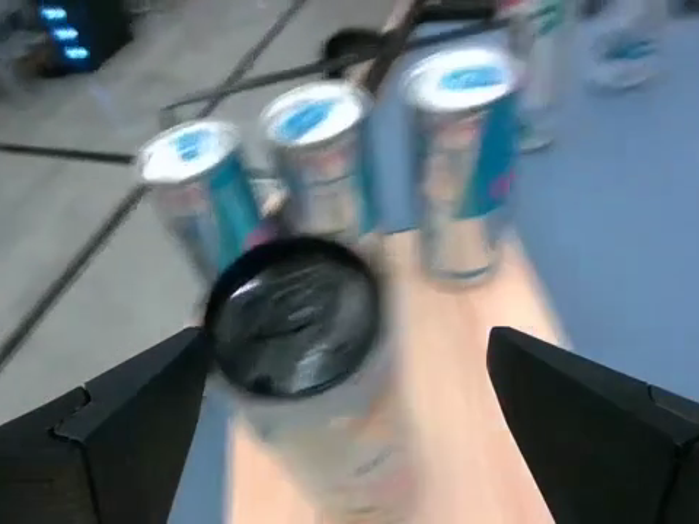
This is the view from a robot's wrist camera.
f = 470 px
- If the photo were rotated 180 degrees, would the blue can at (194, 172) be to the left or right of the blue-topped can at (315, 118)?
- Right.
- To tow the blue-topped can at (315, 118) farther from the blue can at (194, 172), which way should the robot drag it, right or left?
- Right.
